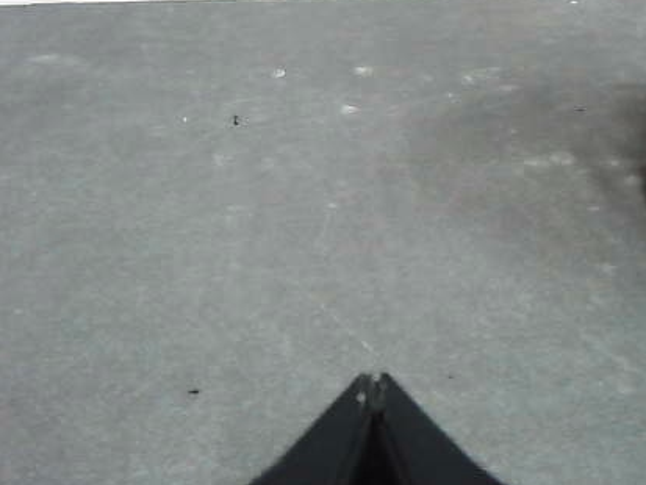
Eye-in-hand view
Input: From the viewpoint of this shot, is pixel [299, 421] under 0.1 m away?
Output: no
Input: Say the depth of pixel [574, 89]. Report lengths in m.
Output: The depth is 0.514 m.
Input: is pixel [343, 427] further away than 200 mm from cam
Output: no
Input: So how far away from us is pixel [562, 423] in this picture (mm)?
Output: Depth: 259 mm.
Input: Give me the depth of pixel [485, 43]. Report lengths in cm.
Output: Estimated at 60.1 cm.
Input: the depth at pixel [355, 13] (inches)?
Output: Pixel [355, 13] sits about 26.6 in away.
